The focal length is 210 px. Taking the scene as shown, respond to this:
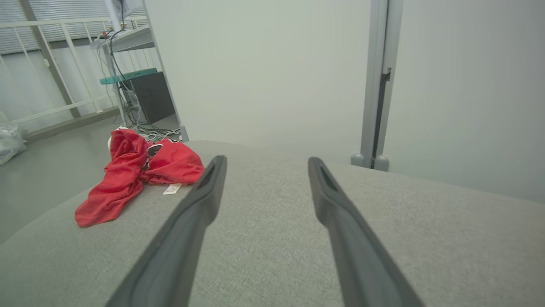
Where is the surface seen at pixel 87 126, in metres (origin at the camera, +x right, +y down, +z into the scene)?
(-2.174, -0.296, 2.382)

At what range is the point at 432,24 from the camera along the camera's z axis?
1.466 ft

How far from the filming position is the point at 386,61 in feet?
1.739

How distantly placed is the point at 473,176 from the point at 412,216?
436mm

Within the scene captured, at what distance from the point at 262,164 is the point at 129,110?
224.6 centimetres

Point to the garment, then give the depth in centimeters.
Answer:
(132,174), 36.6 centimeters

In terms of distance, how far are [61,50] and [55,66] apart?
0.190m

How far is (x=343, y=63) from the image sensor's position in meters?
0.579

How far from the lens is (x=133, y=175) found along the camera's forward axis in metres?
0.368

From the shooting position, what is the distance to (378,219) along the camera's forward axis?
0.869 ft

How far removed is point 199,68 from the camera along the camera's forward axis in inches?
36.20

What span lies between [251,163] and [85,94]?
2.939 metres

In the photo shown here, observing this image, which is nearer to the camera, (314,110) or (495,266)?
(495,266)

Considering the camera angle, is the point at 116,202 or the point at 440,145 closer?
the point at 116,202

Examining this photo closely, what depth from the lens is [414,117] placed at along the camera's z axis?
550 mm

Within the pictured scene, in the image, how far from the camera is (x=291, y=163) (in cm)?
43.6

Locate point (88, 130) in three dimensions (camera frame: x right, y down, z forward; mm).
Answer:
(-2041, -235, 2242)

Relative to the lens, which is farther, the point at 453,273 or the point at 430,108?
the point at 430,108
